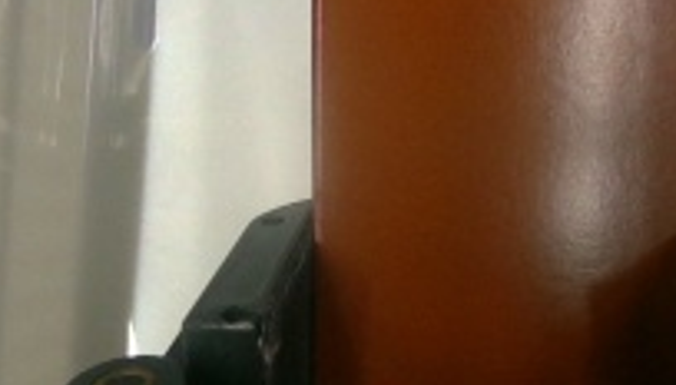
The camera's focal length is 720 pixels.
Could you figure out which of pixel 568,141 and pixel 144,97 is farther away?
pixel 144,97
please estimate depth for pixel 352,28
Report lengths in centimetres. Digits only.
8.0
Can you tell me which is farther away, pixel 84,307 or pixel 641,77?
pixel 84,307
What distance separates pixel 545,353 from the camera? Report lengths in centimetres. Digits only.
7.6
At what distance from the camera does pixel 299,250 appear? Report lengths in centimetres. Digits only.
8.3
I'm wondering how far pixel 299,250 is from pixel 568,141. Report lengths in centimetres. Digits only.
3.2
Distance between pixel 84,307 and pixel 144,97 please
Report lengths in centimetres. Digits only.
4.2
